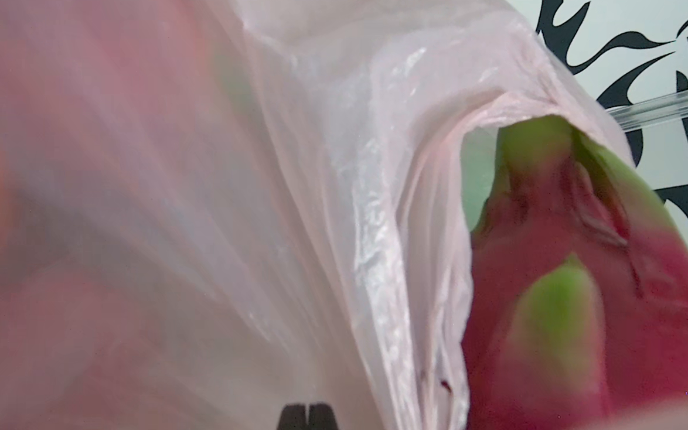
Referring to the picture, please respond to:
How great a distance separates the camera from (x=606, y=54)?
74.7cm

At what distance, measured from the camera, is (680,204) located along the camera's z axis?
78.3cm

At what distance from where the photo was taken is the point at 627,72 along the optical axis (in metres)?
0.78

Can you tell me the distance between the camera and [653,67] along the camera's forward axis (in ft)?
2.52

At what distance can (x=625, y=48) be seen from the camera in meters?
0.73

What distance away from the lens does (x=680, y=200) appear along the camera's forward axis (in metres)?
0.79

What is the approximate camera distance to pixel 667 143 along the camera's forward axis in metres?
0.82

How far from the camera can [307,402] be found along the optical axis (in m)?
0.13
